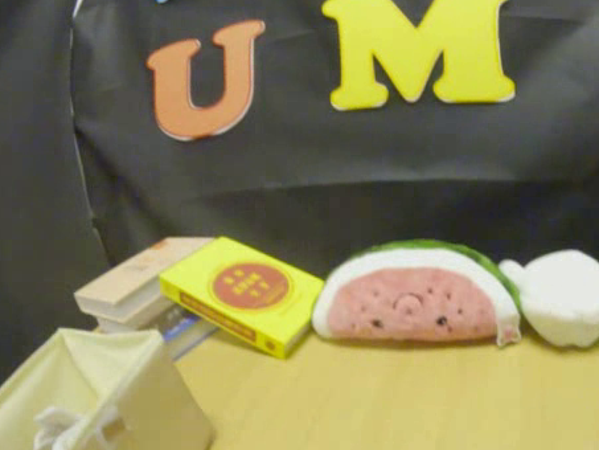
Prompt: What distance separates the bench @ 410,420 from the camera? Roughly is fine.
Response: The camera is 0.41 metres from the bench @ 410,420.

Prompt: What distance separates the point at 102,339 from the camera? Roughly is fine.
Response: The camera is 0.44 metres from the point at 102,339.

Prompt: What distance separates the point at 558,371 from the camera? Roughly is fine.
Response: The camera is 0.42 metres from the point at 558,371.

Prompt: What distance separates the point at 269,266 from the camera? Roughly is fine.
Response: The camera is 0.75 metres from the point at 269,266.

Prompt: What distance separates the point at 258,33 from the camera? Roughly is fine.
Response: The camera is 0.88 metres from the point at 258,33.

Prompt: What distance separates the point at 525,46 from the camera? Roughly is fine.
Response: The camera is 0.65 metres from the point at 525,46.

